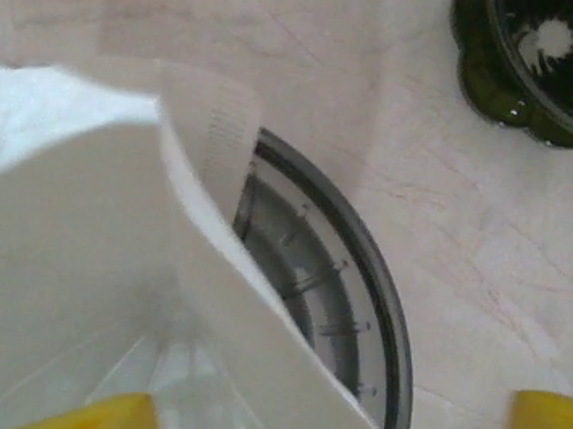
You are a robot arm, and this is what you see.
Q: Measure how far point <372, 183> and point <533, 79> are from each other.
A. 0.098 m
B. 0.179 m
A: A
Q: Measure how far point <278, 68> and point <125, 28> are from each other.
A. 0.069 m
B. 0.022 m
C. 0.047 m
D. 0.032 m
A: A
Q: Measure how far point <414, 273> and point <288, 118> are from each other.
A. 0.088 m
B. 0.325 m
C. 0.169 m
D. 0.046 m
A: A
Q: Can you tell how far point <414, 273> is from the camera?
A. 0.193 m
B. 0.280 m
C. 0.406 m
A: B
